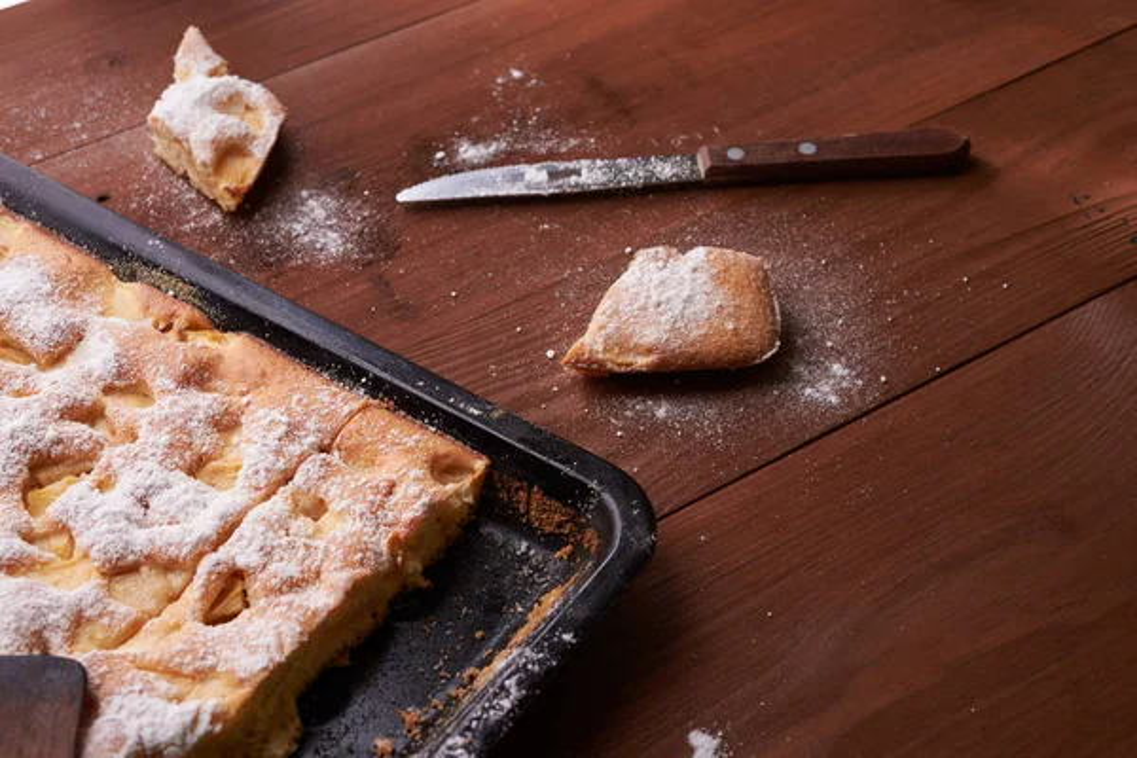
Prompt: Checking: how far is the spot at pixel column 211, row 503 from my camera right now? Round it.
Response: That's 21 in.

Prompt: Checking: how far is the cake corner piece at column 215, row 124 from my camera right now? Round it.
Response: That's 25 in.

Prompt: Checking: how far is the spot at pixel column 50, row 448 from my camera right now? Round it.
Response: That's 21 in.

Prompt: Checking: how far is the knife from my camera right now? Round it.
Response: That's 25 in.

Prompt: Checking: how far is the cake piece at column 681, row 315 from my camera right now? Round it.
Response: That's 23 in.

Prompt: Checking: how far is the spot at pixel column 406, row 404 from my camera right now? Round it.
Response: That's 22 in.

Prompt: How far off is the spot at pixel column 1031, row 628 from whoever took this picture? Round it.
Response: Maybe 21 in.

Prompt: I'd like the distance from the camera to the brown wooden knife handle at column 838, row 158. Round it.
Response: The depth is 25 in.

